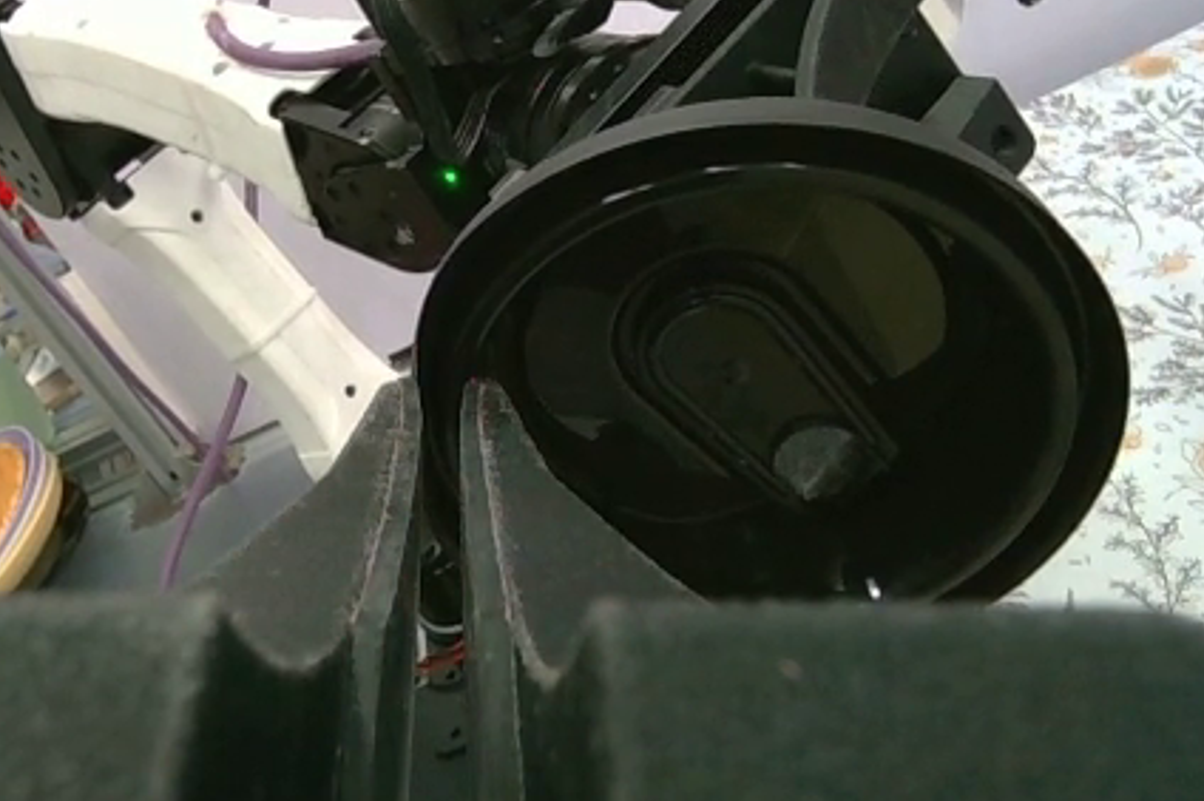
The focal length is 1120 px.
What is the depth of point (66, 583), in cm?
91.5
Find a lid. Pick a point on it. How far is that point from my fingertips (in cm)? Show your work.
Where the fingertips would meet: pixel (445, 406), depth ~ 14.9 cm
Lid: pixel (799, 336), depth ~ 14.8 cm
Forward = object depth - fingertip depth = 14.8 - 14.9 = -0.1 cm
Right of the fingertips ~ 4.7 cm
Down from the fingertips ~ -0.9 cm
Straight-line distance = sqrt(forward**2 + right**2 + down**2) = sqrt((-0.1)**2 + 4.7**2 + (-0.9)**2) = 4.8 cm
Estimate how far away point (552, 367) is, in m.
0.15
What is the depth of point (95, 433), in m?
1.05
